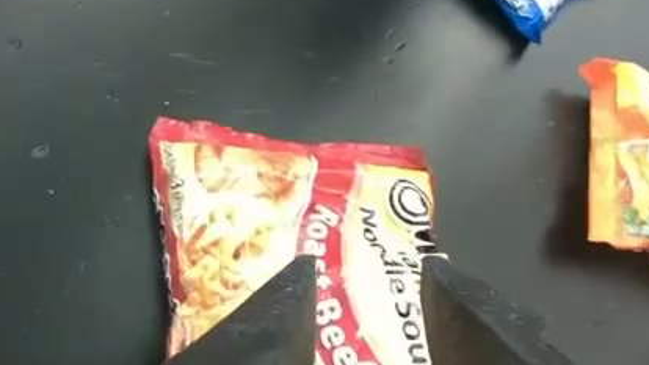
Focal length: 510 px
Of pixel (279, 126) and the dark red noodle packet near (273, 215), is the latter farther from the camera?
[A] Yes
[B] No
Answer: B
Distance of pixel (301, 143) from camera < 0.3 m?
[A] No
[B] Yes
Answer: B
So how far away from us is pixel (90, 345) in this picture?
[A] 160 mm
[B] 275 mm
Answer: A
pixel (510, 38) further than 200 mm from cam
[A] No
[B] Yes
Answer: B
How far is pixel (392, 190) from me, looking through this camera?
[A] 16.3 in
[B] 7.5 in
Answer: B
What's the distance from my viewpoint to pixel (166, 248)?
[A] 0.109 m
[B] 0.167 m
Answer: B
